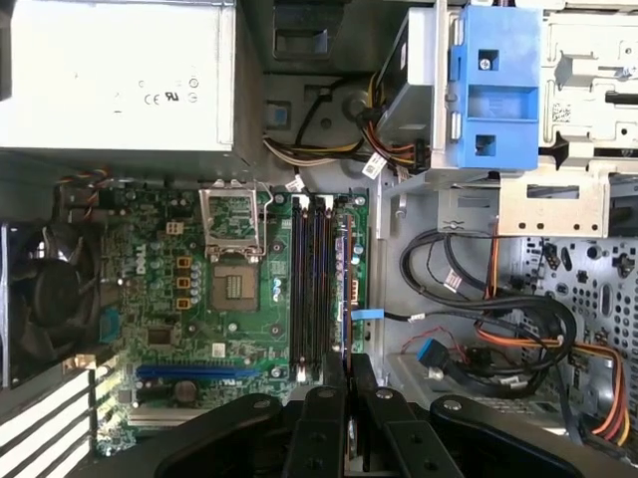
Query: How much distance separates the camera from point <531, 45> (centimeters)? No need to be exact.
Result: About 20 cm from the camera.
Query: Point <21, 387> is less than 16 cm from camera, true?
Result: No.
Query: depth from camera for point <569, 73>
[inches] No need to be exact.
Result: Estimated at 8 in.
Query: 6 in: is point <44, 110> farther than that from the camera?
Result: Yes.
